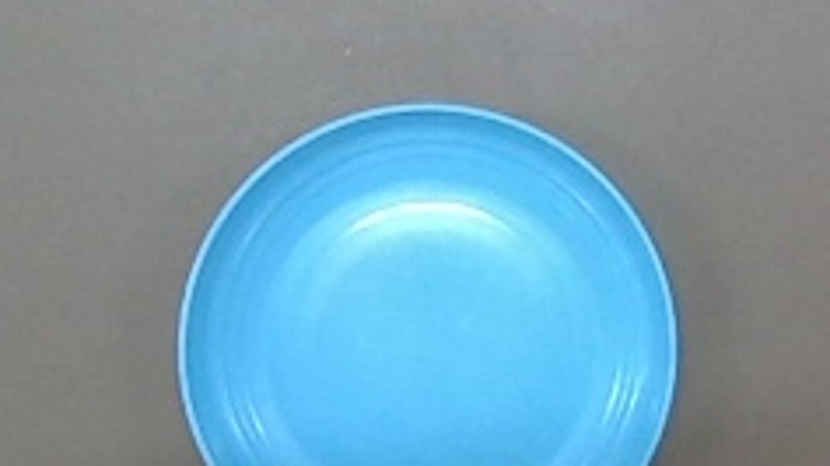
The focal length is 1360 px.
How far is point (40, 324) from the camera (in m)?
0.551
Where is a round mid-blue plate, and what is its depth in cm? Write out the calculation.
Location: (429, 303)
Endpoints: (180, 350), (674, 350)
Size in pixels = 674 - 180 = 494 px
Actual size ≈ 19.6 cm
Distance from the camera = focal length × actual size / size in pixels = 1360 × 19.6 / 494 = 54.0 cm
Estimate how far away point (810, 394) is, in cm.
57.8
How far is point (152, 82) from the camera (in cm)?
54.6
